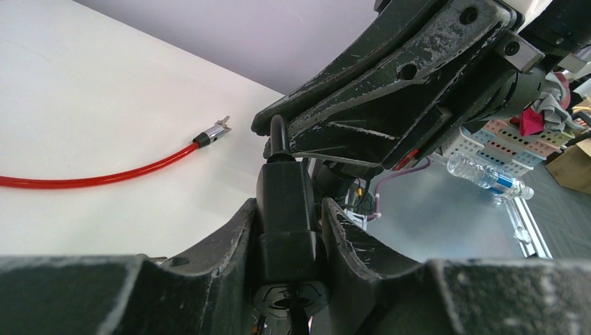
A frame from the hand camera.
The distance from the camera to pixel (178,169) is 48 centimetres.
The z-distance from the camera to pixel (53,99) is 49 centimetres.
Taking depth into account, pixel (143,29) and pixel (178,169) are 50 centimetres apart.
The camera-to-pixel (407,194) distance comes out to 64 centimetres.
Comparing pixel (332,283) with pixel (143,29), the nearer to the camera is pixel (332,283).
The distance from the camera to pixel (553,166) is 305 centimetres.
